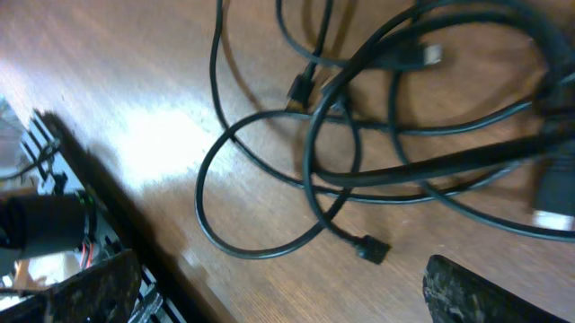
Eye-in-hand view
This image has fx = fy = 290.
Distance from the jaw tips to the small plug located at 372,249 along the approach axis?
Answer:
7.2 centimetres forward.
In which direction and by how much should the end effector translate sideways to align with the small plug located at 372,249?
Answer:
For the small plug located at 372,249: 5.5 centimetres to the right.
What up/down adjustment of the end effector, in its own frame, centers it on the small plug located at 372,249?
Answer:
The gripper's vertical error to the small plug located at 372,249, expressed in its own frame, is 5.6 centimetres down.
